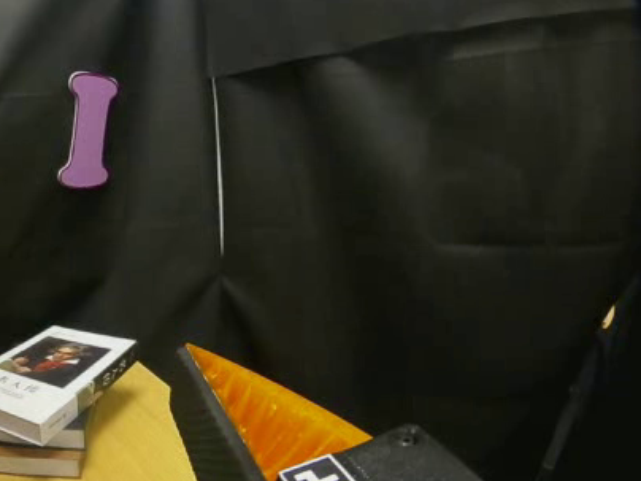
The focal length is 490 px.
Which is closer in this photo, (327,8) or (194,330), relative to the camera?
(327,8)

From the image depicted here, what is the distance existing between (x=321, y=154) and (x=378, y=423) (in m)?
0.681

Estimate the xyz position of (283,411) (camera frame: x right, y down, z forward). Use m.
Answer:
(-0.005, 0.050, 0.121)

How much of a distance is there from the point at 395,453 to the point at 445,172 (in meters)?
0.829

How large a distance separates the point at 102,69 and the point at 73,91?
94 millimetres

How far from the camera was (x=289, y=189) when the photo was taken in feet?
3.556

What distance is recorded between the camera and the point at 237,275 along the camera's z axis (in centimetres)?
123.4

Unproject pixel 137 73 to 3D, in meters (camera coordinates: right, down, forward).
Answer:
(-0.404, -0.441, 0.994)

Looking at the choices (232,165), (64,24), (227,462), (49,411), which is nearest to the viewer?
(227,462)

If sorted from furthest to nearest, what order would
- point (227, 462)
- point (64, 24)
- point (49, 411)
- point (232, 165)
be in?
point (232, 165), point (64, 24), point (49, 411), point (227, 462)

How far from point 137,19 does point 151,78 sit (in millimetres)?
172

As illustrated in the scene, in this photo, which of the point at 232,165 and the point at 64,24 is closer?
the point at 64,24

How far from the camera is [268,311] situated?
1184mm

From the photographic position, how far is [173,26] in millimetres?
1031

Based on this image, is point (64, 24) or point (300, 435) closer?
point (300, 435)

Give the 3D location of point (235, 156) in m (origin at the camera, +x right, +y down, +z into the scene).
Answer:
(-0.210, -0.232, 1.154)

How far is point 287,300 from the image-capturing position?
44.94 inches

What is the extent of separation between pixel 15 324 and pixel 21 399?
56.8cm

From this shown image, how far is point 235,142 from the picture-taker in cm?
114.5

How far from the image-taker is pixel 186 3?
1.045m

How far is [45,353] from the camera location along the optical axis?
21.55 inches

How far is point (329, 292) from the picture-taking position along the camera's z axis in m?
1.069

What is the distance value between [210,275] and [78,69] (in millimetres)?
678
